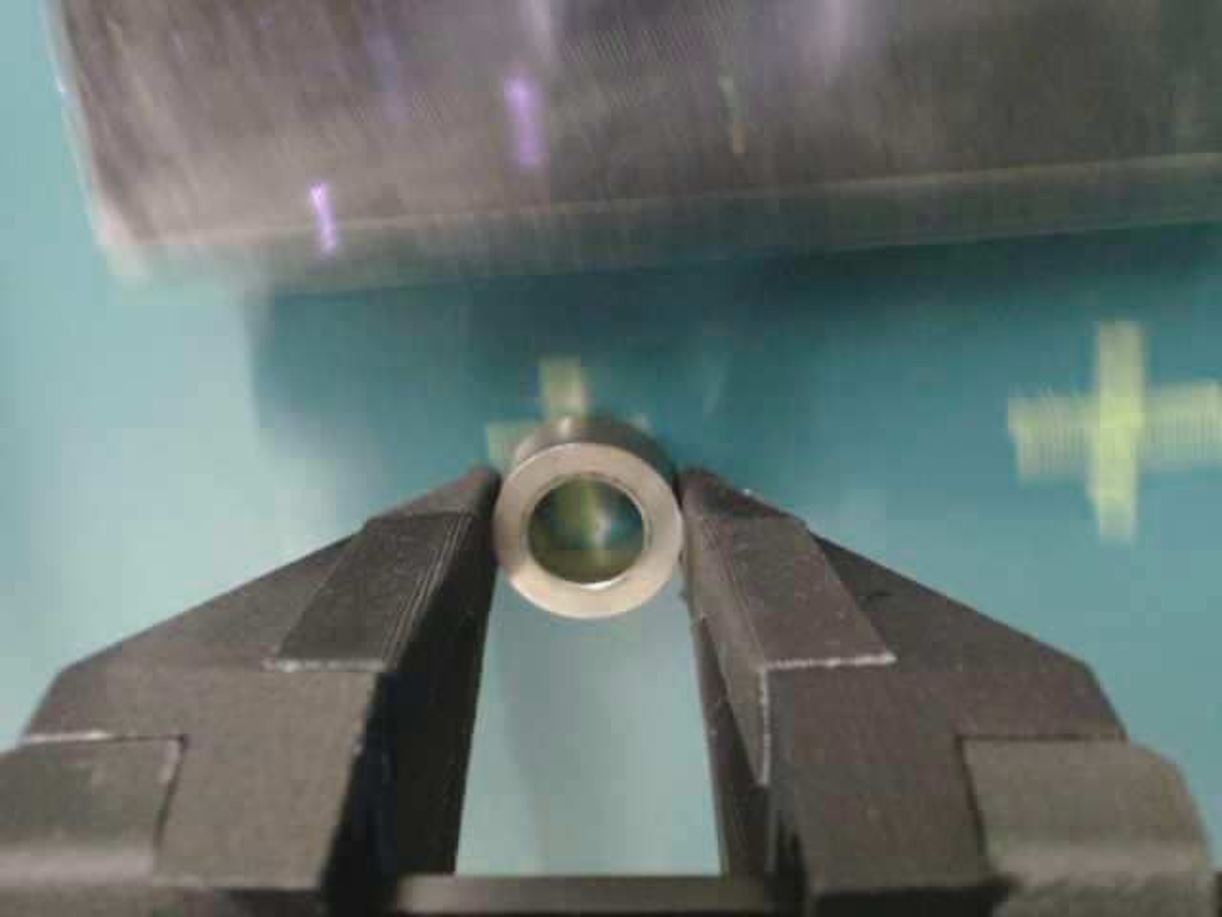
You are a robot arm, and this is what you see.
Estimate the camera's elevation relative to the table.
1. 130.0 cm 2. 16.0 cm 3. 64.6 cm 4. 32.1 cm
2
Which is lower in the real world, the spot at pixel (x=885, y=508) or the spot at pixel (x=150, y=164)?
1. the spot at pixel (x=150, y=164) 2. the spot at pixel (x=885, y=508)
2
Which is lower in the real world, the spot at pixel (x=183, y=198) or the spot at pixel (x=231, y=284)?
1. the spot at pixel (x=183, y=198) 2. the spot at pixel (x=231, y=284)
2
